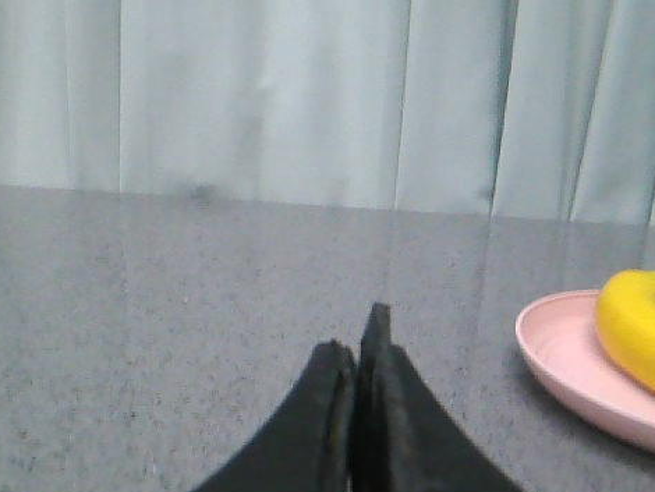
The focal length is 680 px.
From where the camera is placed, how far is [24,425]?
345 mm

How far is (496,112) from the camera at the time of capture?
770mm

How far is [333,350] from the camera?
4.71 inches

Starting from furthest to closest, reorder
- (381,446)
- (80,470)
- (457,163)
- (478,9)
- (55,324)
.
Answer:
(457,163)
(478,9)
(55,324)
(80,470)
(381,446)

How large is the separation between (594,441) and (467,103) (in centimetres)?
49.3

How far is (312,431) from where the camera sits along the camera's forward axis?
0.290ft

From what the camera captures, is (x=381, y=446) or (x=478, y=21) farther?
(x=478, y=21)

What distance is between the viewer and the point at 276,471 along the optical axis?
0.253 feet

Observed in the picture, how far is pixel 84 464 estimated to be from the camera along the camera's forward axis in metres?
0.316

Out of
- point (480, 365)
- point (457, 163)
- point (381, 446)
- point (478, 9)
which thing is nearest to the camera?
point (381, 446)

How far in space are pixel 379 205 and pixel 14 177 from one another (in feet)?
1.395

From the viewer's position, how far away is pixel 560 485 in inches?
12.28

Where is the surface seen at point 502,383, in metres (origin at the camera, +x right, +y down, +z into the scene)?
(0.104, 0.082, 0.404)

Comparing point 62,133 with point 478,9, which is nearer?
point 478,9

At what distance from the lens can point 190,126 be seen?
790 mm

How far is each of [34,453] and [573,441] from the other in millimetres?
261

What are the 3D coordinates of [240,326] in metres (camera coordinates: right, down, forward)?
(-0.059, 0.055, 0.468)

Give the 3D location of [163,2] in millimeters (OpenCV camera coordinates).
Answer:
(-175, -261, 744)

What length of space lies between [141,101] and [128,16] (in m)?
0.090

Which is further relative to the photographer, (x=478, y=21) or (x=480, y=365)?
(x=478, y=21)

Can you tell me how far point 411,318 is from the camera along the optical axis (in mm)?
497

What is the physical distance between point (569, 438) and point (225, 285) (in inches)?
11.51

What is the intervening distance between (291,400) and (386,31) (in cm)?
69.6
